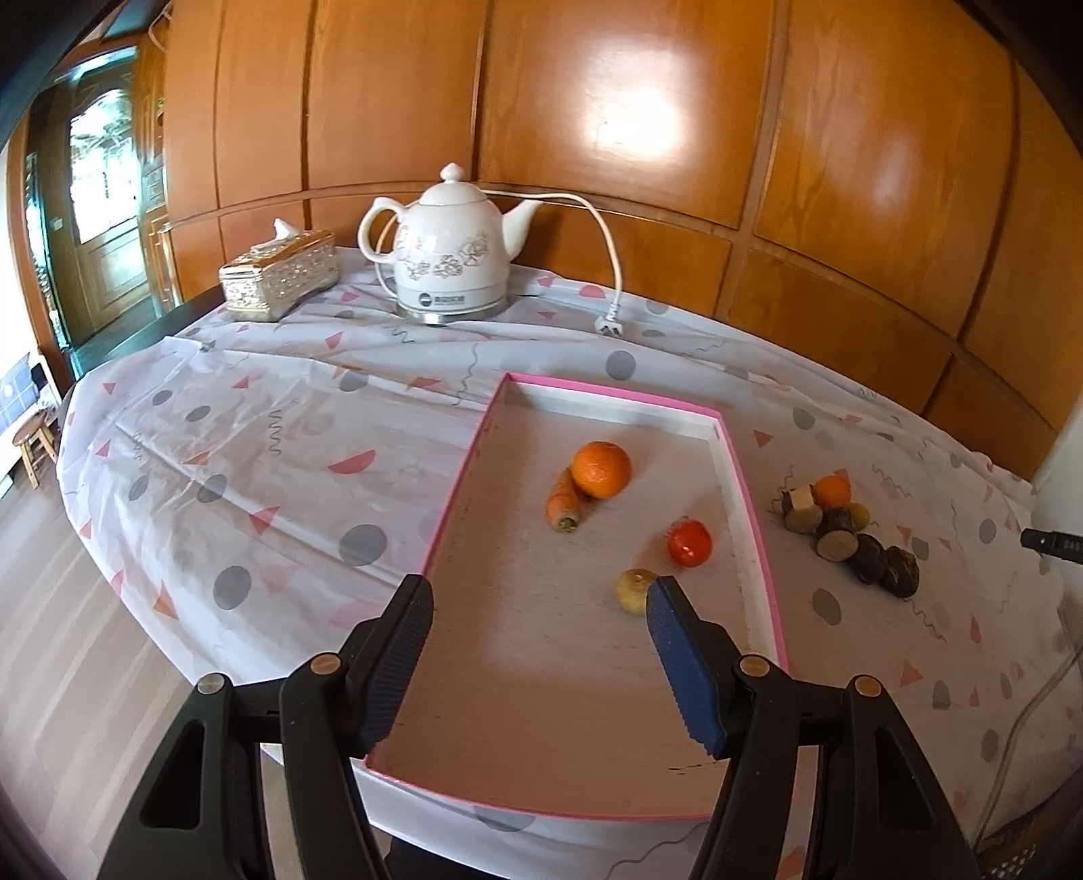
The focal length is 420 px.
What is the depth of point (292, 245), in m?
0.475
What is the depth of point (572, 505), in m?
0.251
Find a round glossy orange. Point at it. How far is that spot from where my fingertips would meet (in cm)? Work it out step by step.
Where the fingertips would meet: pixel (537, 580), depth ≈ 13.1 cm
Round glossy orange: pixel (600, 466), depth ≈ 26.3 cm
Ahead = object depth - fingertip depth = 26.3 - 13.1 = 13.2 cm
Right of the fingertips ≈ 3.9 cm
Down from the fingertips ≈ -3.9 cm
Distance = √(ahead² + right² + down²) = √(13.2² + 3.9² + (-3.9)²) = 14.3 cm
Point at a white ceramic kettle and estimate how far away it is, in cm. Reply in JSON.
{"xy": [453, 252], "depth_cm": 42.1}
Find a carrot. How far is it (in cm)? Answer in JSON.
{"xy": [562, 508], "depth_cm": 24.8}
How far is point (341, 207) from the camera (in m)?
0.590
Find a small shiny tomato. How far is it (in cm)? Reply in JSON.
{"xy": [690, 542], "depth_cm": 23.6}
